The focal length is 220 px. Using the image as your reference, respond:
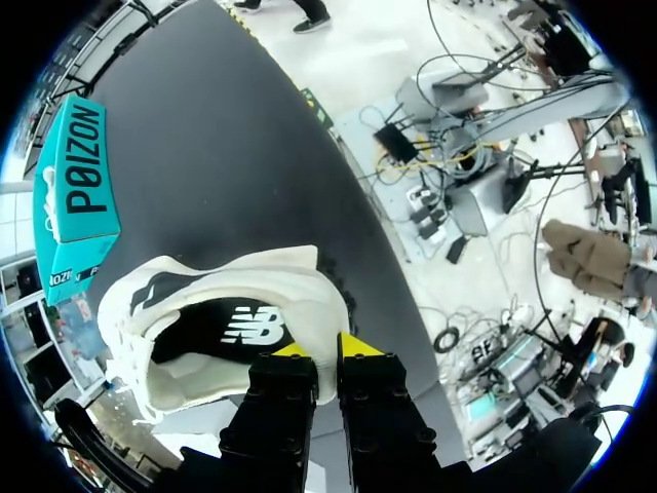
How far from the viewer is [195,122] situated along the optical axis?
0.836ft

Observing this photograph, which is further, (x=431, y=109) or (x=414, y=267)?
(x=414, y=267)

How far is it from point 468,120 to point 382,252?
2.723 ft

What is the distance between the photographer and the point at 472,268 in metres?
1.099

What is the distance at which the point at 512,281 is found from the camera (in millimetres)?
1136

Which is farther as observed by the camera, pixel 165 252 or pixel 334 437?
pixel 334 437

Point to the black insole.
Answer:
(241, 331)

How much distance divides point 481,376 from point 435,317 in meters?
0.765

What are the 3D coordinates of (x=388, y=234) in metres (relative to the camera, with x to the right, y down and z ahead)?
(0.284, -0.083, 1.011)

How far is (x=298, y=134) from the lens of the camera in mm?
267

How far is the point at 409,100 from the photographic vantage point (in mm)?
737

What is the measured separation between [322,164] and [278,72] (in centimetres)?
18.4

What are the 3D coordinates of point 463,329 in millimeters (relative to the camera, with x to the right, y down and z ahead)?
(880, 506, 1161)

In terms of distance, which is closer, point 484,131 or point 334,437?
point 334,437

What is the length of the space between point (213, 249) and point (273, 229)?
9.8 cm

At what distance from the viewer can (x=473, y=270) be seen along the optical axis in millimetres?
1102

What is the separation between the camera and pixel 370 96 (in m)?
0.931

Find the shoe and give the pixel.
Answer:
(204, 282)

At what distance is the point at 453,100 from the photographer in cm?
64.0
